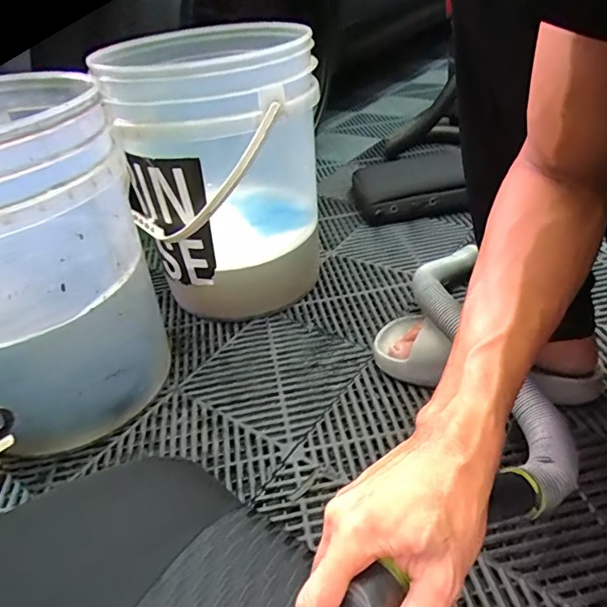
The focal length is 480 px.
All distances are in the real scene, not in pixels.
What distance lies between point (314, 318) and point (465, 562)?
20.24 inches

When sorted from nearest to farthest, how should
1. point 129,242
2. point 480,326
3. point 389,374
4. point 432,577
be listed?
point 432,577, point 480,326, point 129,242, point 389,374

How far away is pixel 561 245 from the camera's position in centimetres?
34.8

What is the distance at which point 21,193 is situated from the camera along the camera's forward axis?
1.333ft

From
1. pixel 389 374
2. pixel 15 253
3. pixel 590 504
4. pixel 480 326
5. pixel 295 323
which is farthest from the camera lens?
pixel 295 323

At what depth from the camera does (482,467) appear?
28.8 centimetres

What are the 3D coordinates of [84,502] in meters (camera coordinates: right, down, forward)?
(-0.170, 0.154, 0.374)

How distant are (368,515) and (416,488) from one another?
3.3 cm

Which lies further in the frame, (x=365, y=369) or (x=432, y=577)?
(x=365, y=369)

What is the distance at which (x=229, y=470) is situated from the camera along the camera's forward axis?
1.806 ft

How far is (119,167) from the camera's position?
0.518m

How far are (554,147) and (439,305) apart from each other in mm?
308

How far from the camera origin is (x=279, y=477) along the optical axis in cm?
53.5

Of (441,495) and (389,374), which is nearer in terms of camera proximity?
(441,495)

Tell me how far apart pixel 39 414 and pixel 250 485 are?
244mm

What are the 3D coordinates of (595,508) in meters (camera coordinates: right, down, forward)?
(0.289, 0.203, 0.477)

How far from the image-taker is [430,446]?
0.987 ft

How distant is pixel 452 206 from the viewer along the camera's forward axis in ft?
3.179

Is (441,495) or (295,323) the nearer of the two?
(441,495)

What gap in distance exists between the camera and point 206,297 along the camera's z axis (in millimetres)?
740

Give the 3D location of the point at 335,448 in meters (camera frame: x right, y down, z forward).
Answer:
(0.037, 0.169, 0.561)

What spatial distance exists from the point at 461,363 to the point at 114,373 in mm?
408

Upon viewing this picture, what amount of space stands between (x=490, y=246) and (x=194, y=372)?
0.457 m
